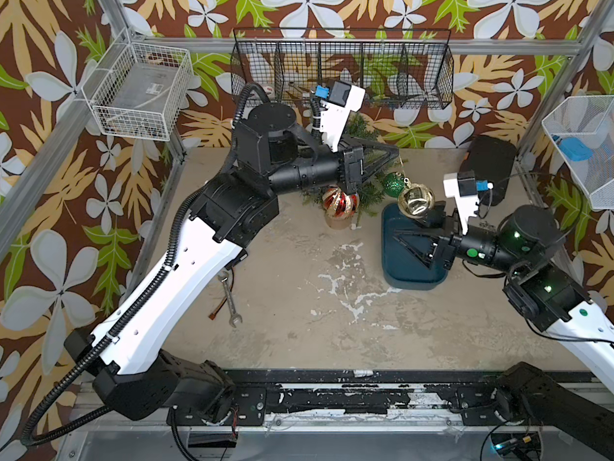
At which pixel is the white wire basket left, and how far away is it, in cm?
(141, 90), 87.4 cm
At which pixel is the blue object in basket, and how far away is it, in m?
(574, 147), 0.880 m
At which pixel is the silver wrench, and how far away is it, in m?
(223, 276), 0.941 m
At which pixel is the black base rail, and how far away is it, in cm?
(371, 396), 77.4 cm
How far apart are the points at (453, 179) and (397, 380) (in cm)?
52.2
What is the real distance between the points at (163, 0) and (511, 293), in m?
0.983
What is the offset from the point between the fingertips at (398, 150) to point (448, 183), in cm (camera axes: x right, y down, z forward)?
7.9, 4.7, 1.8
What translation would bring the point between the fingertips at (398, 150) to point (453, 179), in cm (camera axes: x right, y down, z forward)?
8.5, 4.1, 1.4
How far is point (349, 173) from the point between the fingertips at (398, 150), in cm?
10.3
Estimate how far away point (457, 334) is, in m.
0.858
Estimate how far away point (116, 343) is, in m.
0.386
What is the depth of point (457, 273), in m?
0.957
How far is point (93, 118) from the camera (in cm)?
77.4
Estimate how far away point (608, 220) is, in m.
0.880
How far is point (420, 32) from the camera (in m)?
0.944
